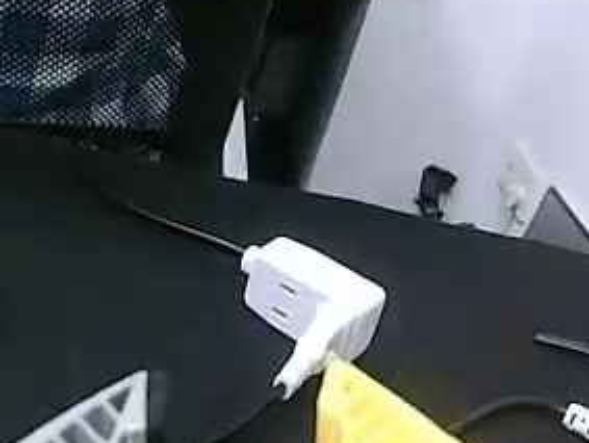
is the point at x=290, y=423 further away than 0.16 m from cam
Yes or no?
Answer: yes
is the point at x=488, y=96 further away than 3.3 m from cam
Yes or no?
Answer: no
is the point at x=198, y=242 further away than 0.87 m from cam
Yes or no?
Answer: no
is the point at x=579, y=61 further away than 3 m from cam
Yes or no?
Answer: no
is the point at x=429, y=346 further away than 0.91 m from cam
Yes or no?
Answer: no
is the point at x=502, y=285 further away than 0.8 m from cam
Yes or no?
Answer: no
